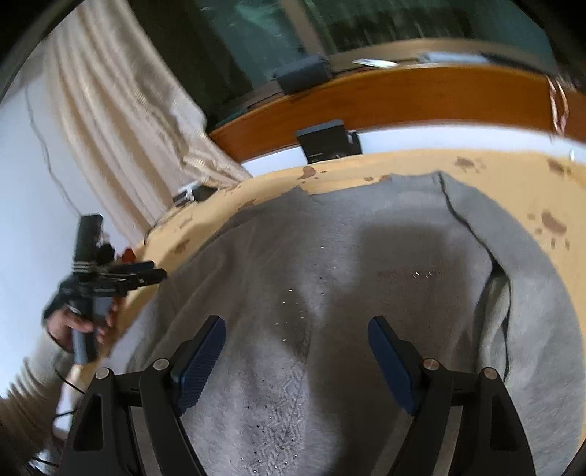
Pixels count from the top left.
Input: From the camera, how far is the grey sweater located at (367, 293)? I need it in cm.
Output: 17.5 centimeters
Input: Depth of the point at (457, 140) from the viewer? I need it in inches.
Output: 11.6 inches
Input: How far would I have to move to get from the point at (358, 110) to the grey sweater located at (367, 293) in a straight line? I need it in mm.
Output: 348 millimeters
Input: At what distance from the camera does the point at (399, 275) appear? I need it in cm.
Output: 17.3 centimeters
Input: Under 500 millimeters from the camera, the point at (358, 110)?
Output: yes
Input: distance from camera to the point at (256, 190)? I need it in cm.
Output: 46.8 centimeters
